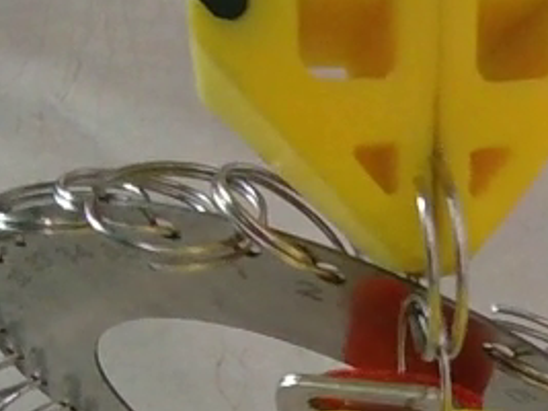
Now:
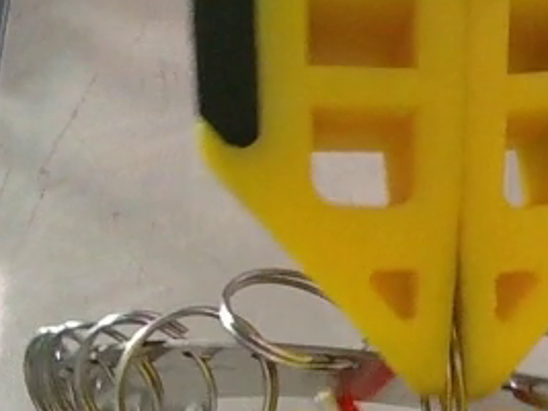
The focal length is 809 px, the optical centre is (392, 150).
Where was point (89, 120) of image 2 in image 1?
out of view
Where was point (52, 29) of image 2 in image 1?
out of view
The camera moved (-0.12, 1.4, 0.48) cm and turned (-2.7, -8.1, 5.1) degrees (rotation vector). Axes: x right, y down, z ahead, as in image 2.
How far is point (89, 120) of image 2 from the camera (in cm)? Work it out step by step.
Match in image 1: out of view, so can't triangulate
Estimated depth: about 34.8 cm
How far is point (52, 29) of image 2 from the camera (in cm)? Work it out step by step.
Match in image 1: out of view, so can't triangulate
Estimated depth: about 37.0 cm
